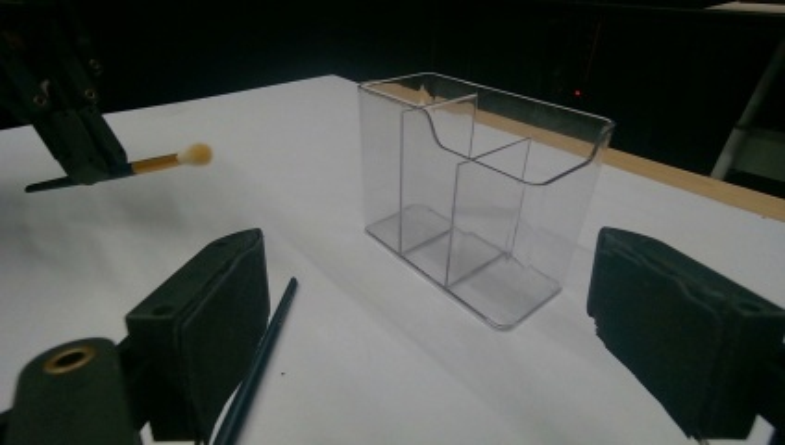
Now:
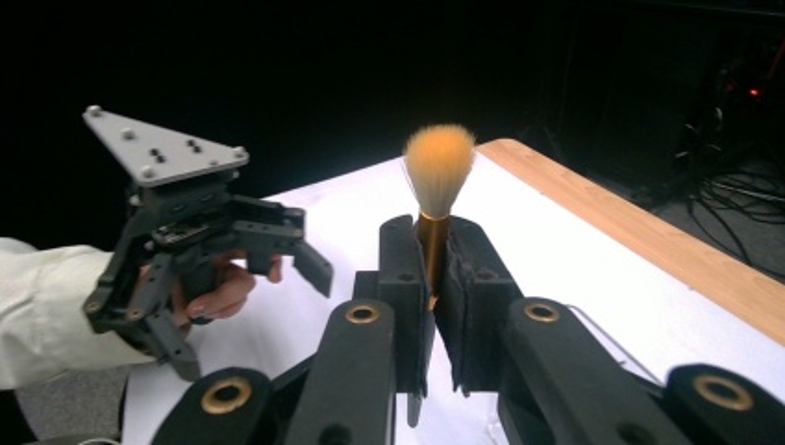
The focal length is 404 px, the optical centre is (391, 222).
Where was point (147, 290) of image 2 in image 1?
out of view
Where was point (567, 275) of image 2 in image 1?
hidden
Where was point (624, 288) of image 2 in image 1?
hidden
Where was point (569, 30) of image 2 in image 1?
[431, 27]
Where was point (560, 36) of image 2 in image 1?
[424, 32]
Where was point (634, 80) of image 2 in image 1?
[489, 76]
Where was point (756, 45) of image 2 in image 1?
[574, 55]
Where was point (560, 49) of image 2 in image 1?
[425, 44]
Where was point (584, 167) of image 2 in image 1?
hidden
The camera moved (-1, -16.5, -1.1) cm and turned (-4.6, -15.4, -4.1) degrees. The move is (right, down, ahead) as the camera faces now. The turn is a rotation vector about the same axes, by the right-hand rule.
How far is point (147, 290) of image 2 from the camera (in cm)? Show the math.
Same point in image 1: out of view, so can't triangulate
Depth ≈ 22.9 cm
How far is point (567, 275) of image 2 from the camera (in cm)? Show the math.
Same point in image 1: hidden, so can't triangulate
Depth ≈ 41.0 cm
